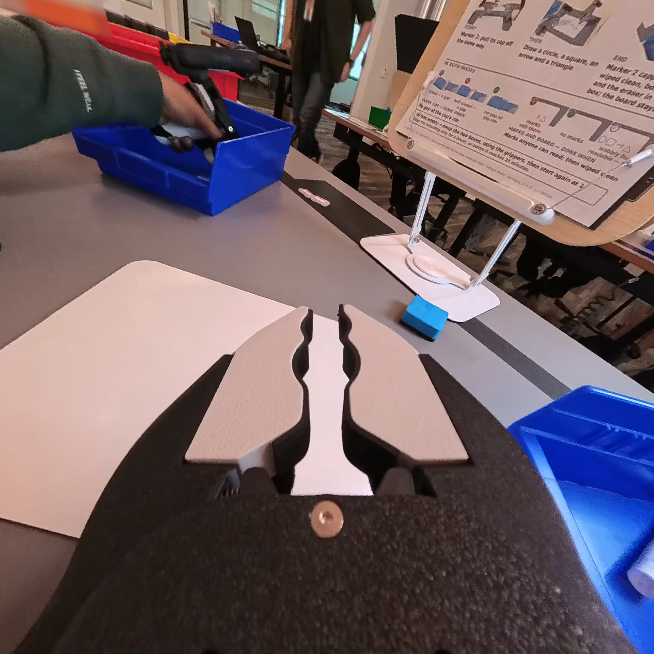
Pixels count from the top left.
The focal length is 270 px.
Determine whether point (375, 6) is positioned at a distance of less than 230 cm from the camera.

No

point (383, 173) or point (531, 181) nearer to camera

Point (531, 181)

In the actual world, point (375, 6) is how far from point (273, 44) (centimetres)?

184.6 cm

How much distance lies between point (262, 234) and point (568, 107), point to point (centimetres)?

38.4 cm

Roughly how far is point (383, 173) from point (445, 27) in the actual scene (centimetres)?

416.1 cm

How much depth separates point (568, 107) from point (445, 27) (centimetres)?

7.4 cm

